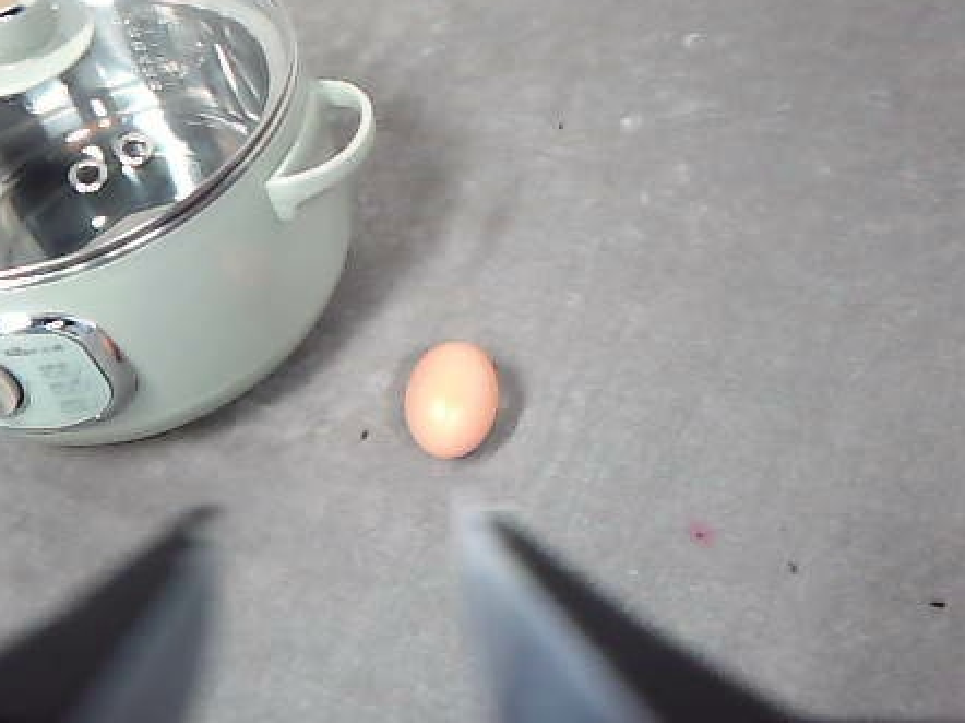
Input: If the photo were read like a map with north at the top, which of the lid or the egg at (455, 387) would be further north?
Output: The lid.
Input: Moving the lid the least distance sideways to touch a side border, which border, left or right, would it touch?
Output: Left.
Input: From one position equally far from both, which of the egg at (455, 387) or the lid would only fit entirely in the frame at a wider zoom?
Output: The lid.
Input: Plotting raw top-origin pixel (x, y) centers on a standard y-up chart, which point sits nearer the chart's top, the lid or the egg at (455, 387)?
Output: The egg.
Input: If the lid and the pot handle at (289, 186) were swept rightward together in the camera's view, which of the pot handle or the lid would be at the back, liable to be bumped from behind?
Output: The lid.
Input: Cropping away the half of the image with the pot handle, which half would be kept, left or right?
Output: Right.
